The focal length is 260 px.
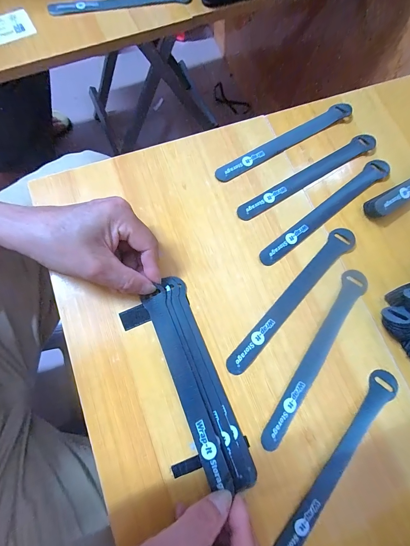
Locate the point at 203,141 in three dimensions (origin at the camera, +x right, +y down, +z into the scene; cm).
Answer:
(-0.1, -16.1, 32.4)

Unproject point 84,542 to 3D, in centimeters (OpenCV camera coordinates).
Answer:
(-11.6, 26.2, 25.6)

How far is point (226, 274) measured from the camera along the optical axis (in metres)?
0.287

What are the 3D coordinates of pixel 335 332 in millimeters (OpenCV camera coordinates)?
(133, 61, 271)

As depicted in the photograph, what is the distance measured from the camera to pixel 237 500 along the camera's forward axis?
0.678ft

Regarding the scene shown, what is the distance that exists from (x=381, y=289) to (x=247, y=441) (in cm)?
20.8

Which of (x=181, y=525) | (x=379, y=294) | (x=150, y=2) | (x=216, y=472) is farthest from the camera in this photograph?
(x=150, y=2)

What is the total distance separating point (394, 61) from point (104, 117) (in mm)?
857

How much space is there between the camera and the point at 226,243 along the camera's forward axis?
0.967ft

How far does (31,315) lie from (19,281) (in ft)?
0.178

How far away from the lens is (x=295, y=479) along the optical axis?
0.773 ft

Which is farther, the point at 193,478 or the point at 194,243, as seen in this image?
the point at 194,243

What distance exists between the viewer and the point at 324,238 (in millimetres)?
298

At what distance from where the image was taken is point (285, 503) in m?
0.231

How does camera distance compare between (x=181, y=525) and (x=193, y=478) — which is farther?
(x=193, y=478)

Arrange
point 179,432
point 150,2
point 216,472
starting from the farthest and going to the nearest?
point 150,2
point 179,432
point 216,472

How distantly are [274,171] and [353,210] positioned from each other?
10.2cm

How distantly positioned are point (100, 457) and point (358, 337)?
0.274 metres

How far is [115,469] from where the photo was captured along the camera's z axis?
23.6cm

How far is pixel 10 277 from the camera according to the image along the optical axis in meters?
0.337

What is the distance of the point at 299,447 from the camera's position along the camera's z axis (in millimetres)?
242

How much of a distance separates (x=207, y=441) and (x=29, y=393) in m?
0.287

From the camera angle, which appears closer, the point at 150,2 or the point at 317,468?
the point at 317,468
